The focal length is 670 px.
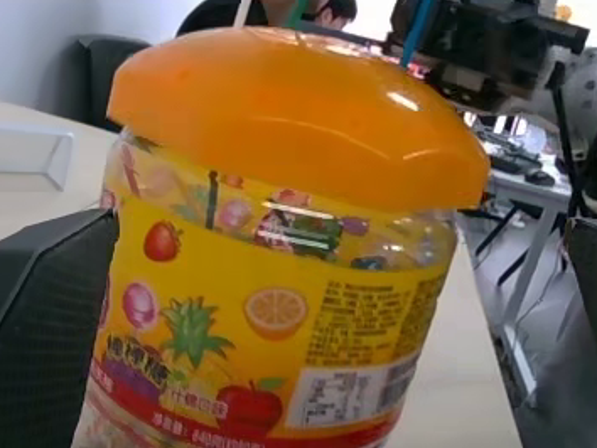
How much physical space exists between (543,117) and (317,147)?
20.2 cm

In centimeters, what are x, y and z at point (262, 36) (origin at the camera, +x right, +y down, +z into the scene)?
(-1.2, -6.3, 21.9)

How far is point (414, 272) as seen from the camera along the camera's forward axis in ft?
0.67

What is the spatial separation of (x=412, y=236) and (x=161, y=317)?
0.08m

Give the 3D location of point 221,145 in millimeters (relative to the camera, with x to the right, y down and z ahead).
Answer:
(-22, -23, 193)

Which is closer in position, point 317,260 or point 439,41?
point 317,260

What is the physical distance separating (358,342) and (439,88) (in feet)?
0.45

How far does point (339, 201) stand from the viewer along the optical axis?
194 millimetres

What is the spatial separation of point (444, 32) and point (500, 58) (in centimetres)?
2.5

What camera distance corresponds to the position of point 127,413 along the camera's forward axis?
0.23m

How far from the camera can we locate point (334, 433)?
22.2 centimetres

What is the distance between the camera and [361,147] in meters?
0.19

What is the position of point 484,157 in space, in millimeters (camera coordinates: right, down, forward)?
(61, -22, 218)

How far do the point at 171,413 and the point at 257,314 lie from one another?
5.2 centimetres

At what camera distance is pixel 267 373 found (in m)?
0.21

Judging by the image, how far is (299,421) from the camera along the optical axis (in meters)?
0.22

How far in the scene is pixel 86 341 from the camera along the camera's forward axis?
88mm

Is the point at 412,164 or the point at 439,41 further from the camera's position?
the point at 439,41

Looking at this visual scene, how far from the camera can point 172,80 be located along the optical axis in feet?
0.66

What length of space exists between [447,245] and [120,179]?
106mm
